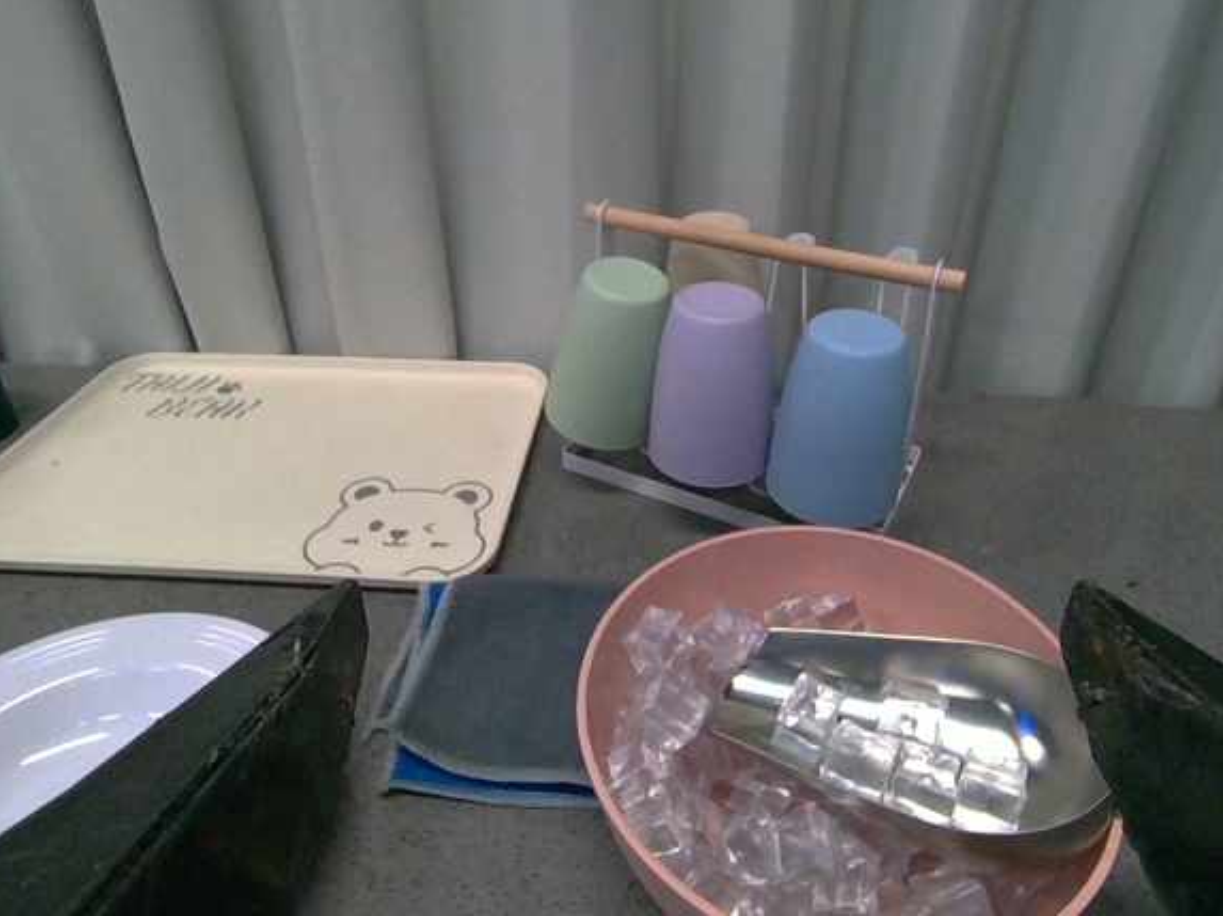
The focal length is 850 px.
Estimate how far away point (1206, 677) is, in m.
0.081
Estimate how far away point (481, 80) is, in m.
0.619
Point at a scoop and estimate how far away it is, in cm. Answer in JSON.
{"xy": [1014, 707], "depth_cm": 31.4}
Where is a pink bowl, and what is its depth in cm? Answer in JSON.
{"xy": [910, 590], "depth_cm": 39.3}
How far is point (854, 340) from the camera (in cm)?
44.3
